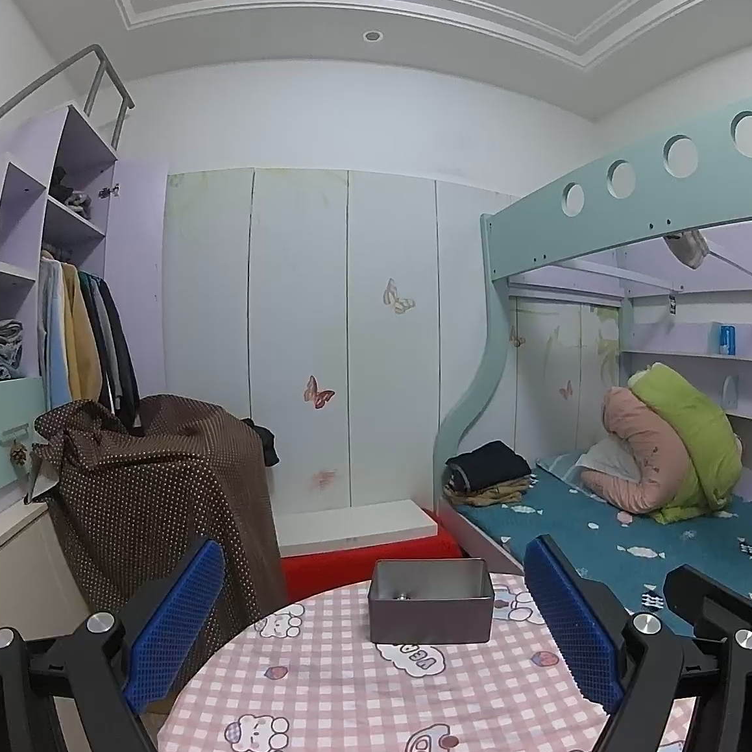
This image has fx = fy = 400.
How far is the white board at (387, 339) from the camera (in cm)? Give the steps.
Real size ≈ 39.0 cm
Edges: (348, 339), (438, 339)
Size in pixels = 438 − 348 = 90 px
Distance = focal length × real size / size in pixels = 400 × 39.0 / 90 = 173.3 cm
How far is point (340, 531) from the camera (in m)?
1.501
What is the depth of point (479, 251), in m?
1.683
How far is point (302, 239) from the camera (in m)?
1.503
